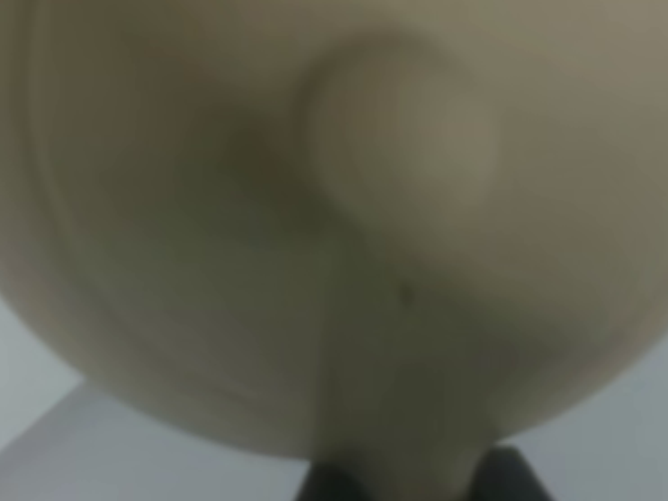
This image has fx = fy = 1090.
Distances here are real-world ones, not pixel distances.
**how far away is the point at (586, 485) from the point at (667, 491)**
Around 1.3 in, point to point.

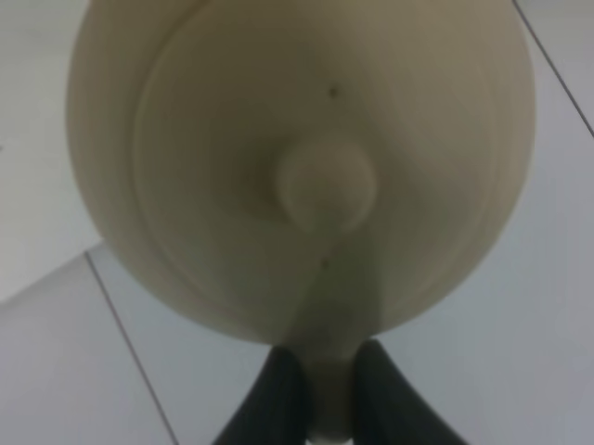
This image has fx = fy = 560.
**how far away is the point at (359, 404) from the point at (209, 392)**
Around 14.7 in, point to point.

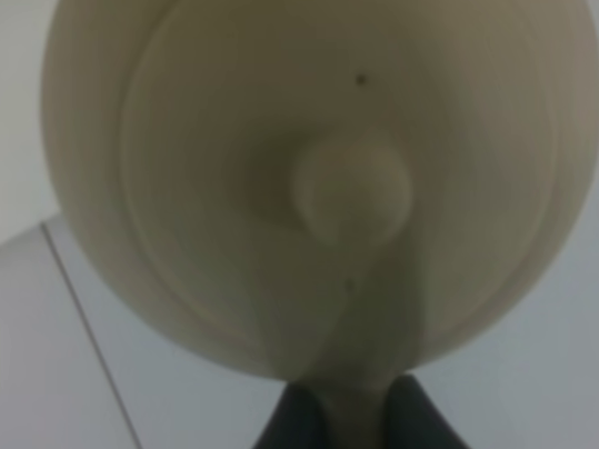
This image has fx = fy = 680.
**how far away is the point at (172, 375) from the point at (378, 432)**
Around 14.2 in, point to point.

